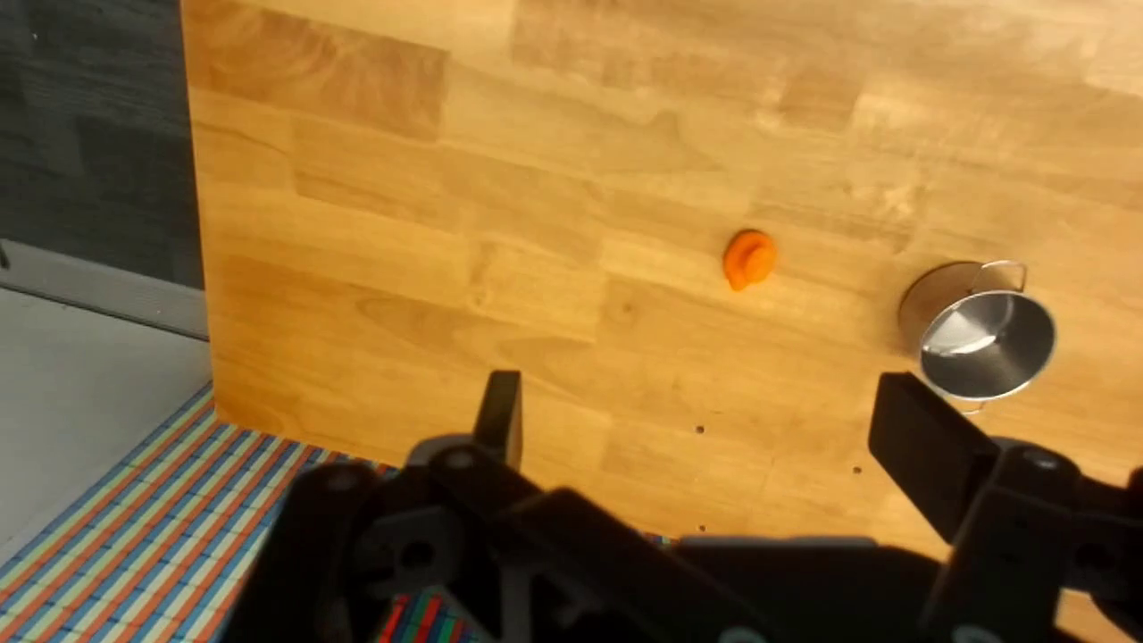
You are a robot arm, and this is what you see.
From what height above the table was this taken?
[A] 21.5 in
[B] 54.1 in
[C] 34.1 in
A
